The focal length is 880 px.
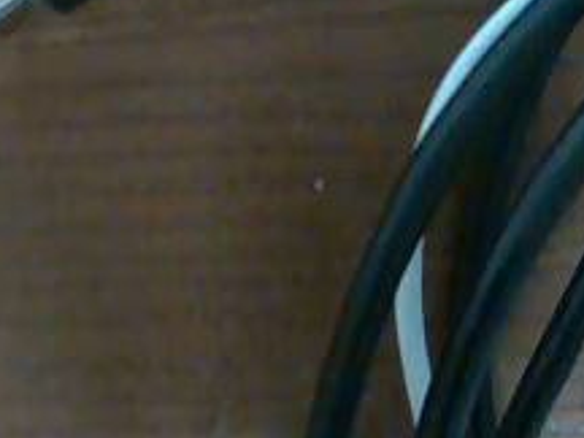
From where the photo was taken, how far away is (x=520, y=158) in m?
0.106

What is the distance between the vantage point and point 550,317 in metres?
0.108

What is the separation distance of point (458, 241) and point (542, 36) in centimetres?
2.5

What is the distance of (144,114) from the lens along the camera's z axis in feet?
0.352

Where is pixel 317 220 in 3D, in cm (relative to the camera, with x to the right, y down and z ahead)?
(0.3, 0.0, 10.9)

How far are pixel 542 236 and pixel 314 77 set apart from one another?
3.3 cm

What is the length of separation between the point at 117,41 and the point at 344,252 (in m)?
0.037

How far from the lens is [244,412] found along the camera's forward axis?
0.359ft

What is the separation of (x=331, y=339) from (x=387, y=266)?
0.011m

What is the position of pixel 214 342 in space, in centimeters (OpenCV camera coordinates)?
(-1.0, 1.6, 10.9)

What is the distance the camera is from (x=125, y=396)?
109 mm

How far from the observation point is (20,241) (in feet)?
0.353

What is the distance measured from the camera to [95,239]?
0.108 meters

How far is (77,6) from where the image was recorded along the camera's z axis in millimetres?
107

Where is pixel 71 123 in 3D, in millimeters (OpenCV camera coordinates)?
(-26, -11, 107)

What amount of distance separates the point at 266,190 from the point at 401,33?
0.025m

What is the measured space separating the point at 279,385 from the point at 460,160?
36 millimetres

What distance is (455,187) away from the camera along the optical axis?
107 millimetres
